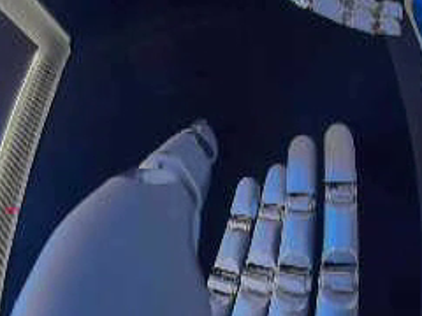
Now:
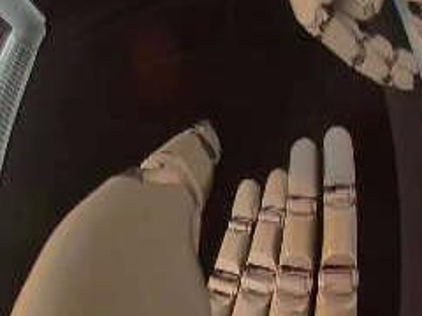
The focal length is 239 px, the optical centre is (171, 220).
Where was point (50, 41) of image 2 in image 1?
[78, 60]
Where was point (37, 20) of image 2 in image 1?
[63, 39]
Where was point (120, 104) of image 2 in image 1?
[147, 128]
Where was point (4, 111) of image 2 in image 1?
[30, 129]
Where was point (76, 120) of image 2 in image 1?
[103, 142]
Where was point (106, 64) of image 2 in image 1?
[132, 87]
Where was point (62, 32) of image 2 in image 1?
[89, 51]
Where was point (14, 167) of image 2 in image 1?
[40, 185]
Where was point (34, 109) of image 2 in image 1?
[60, 129]
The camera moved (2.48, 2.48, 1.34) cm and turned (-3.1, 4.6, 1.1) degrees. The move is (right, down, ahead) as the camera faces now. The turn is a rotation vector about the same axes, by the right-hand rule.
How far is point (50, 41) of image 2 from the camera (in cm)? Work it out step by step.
Match in image 1: (78, 60)
Lens distortion: too large to triangulate
Depth by eye: about 134.0 cm
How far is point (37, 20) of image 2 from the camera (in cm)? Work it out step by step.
Match in image 1: (63, 39)
Lens distortion: too large to triangulate
Depth by eye: about 132.5 cm
